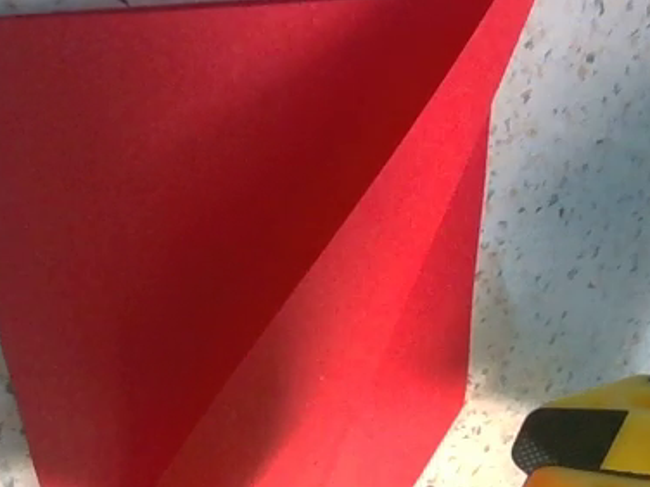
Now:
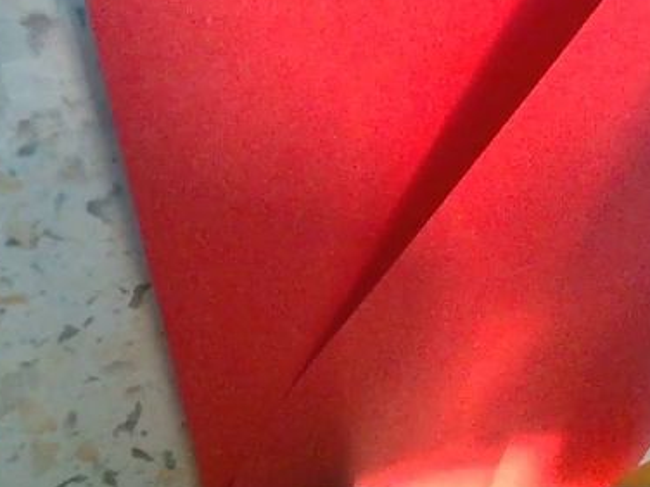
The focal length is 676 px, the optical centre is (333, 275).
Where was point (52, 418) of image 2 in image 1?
out of view
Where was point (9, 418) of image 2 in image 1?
out of view
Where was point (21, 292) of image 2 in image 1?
out of view
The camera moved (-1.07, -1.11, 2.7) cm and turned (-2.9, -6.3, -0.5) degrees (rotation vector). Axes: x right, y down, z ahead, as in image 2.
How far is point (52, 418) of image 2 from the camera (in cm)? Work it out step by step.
In image 1: out of view, so can't triangulate
Estimated depth ≈ 6.5 cm
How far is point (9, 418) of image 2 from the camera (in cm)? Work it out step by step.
In image 1: out of view, so can't triangulate
Estimated depth ≈ 6.3 cm
